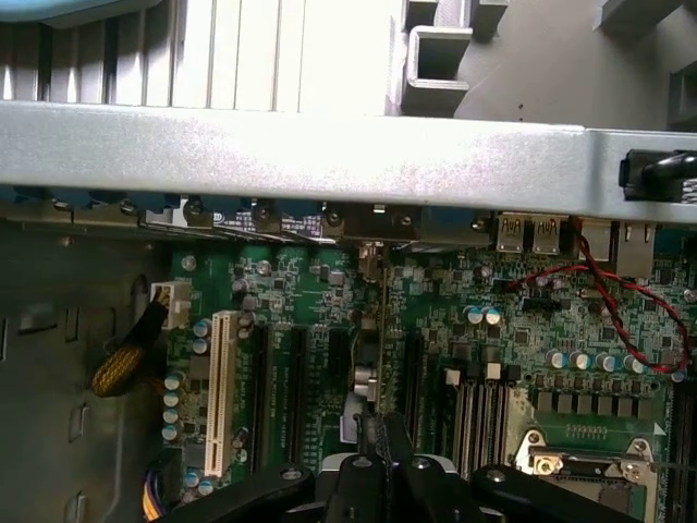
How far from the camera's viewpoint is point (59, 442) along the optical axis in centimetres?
16.8

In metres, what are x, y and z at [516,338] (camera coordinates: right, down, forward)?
(0.091, 0.039, 0.229)

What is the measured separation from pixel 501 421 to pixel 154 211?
0.653ft

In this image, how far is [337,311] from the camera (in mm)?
235

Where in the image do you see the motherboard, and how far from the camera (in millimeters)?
[523, 327], 230 millimeters

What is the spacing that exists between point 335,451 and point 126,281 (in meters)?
0.142

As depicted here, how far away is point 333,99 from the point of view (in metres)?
0.248

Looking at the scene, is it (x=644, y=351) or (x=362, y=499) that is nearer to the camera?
(x=362, y=499)

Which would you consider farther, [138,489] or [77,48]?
[77,48]

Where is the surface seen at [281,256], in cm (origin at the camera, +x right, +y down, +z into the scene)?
(-3.6, -0.5, 23.6)

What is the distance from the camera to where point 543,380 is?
229 mm

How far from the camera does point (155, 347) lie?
0.230 metres

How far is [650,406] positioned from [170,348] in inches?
10.24

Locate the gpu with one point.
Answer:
(368, 360)

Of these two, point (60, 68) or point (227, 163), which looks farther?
point (60, 68)

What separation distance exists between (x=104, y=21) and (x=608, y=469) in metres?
0.382

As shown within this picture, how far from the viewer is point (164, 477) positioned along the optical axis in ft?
0.712

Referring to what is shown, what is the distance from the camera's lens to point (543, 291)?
0.228 meters

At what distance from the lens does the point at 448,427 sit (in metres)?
0.212
